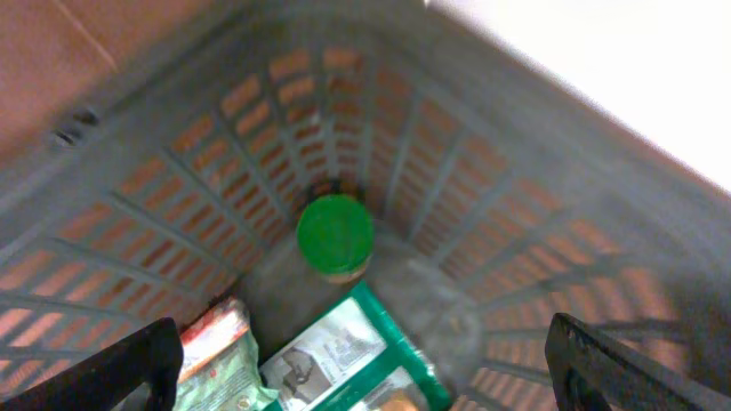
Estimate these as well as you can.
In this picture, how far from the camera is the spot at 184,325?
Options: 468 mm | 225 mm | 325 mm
325 mm
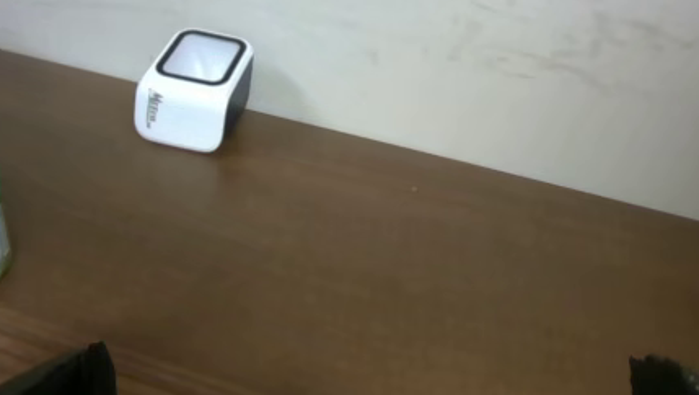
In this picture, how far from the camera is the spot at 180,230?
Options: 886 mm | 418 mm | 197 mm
418 mm
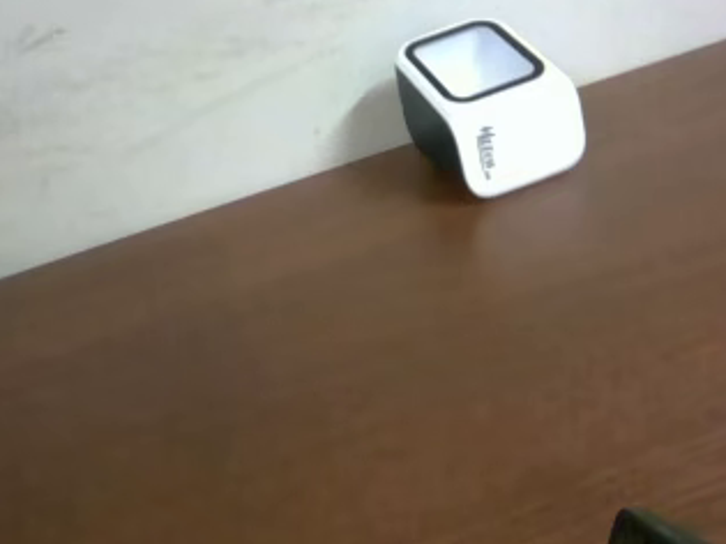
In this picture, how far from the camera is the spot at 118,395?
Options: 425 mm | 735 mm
425 mm
